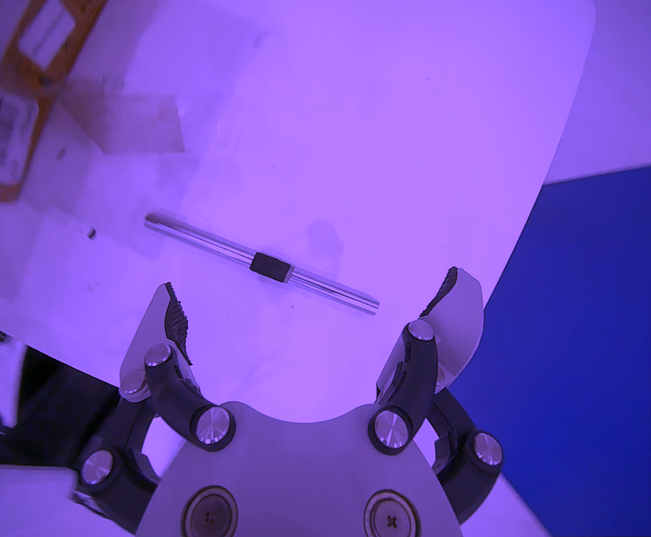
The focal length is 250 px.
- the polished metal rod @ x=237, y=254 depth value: 0.223 meters
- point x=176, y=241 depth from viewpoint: 0.229 meters
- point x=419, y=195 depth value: 0.229 meters
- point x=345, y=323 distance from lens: 0.244 meters
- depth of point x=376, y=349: 0.248 meters
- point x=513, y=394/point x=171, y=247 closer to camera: Point x=171, y=247
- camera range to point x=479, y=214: 0.233 meters
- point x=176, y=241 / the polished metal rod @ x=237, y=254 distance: 0.061 meters
